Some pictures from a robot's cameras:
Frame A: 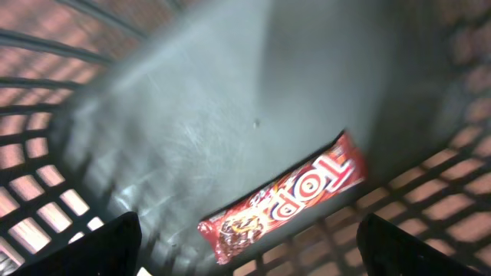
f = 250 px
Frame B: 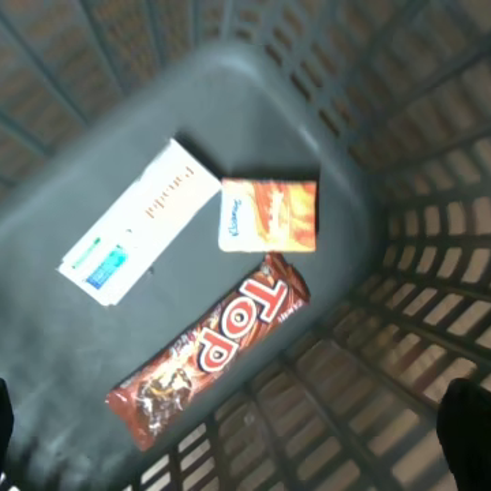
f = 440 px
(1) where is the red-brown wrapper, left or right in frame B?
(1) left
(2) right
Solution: 1
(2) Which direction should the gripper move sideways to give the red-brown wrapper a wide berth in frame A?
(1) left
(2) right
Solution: 1
